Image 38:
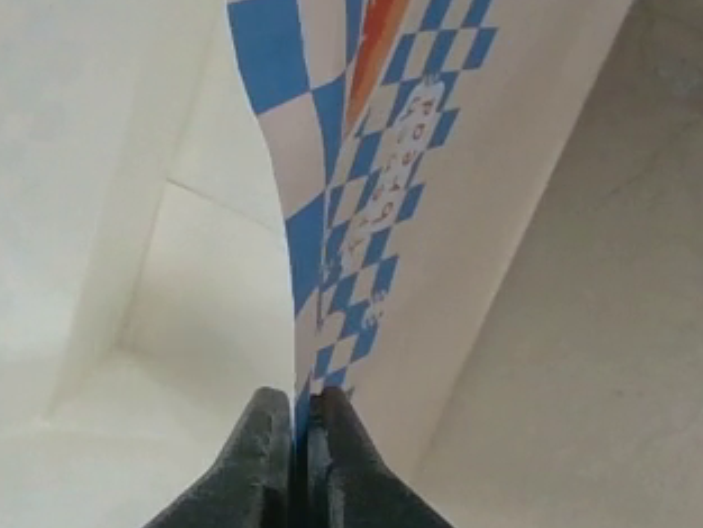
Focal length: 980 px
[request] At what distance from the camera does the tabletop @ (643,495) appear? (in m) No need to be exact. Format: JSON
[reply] {"result_m": 0.41}
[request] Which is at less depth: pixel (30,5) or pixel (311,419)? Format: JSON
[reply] {"result": "pixel (311,419)"}
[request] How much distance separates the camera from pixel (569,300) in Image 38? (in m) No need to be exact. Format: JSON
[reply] {"result_m": 0.42}
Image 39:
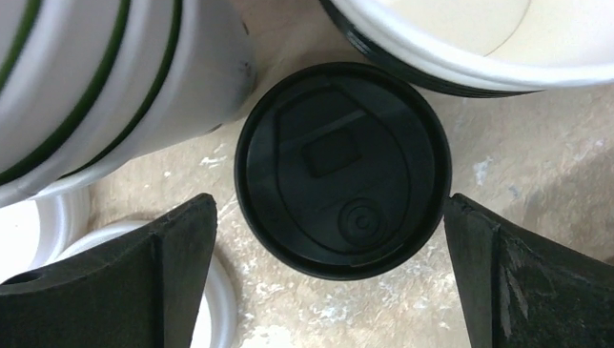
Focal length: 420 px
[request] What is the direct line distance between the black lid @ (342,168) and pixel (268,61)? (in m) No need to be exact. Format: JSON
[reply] {"result_m": 0.07}
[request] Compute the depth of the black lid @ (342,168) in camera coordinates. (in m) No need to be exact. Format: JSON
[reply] {"result_m": 0.16}
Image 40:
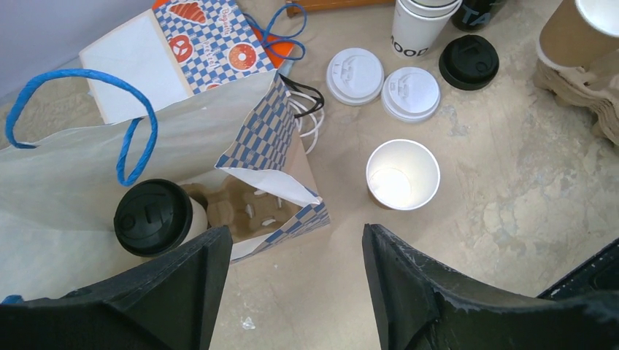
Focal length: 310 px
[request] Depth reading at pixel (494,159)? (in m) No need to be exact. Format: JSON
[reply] {"result_m": 0.47}
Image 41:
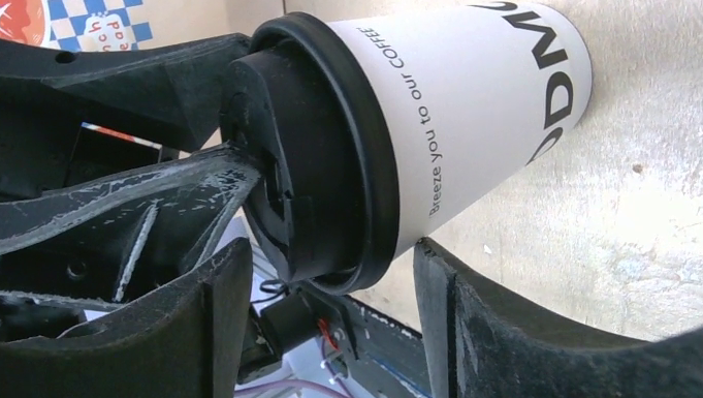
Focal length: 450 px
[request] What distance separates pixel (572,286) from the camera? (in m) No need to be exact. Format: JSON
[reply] {"result_m": 0.22}
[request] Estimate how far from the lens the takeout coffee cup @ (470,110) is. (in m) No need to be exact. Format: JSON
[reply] {"result_m": 0.13}
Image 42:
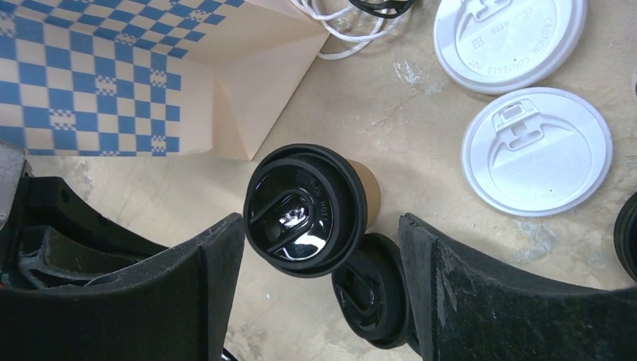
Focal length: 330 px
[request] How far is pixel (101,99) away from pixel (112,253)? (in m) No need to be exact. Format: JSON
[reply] {"result_m": 0.10}
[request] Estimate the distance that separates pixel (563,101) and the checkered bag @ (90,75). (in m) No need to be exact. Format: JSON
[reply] {"result_m": 0.30}
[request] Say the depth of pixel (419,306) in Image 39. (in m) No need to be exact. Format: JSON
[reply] {"result_m": 0.20}
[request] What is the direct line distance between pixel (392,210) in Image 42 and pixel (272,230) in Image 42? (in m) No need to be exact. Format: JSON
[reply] {"result_m": 0.12}
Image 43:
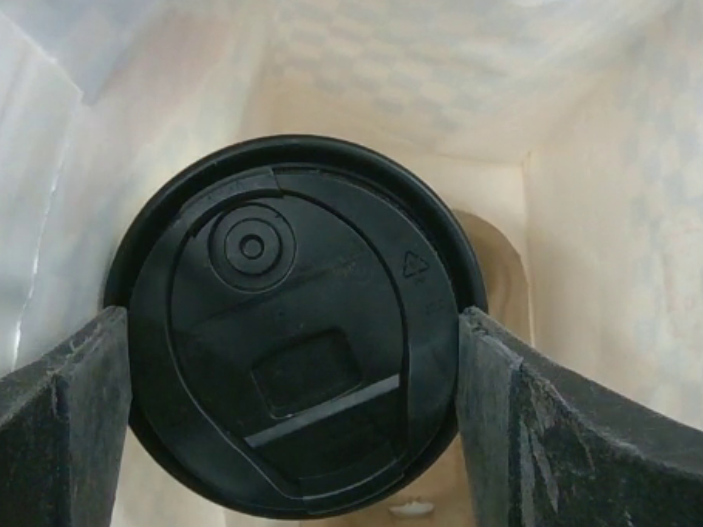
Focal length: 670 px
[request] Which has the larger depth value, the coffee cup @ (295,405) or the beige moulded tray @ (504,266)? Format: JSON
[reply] {"result": "beige moulded tray"}
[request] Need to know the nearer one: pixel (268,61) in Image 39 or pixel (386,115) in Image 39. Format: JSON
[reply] {"result": "pixel (386,115) in Image 39"}
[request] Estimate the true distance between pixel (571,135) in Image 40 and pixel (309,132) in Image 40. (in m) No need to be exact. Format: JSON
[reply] {"result_m": 0.40}
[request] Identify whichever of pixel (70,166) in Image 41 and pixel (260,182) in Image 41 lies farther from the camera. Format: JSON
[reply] {"result": "pixel (70,166) in Image 41"}
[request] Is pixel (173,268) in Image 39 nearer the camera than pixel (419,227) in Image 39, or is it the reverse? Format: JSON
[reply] {"result": "pixel (173,268) in Image 39"}
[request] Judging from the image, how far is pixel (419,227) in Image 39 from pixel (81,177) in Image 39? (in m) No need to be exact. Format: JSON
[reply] {"result_m": 0.11}
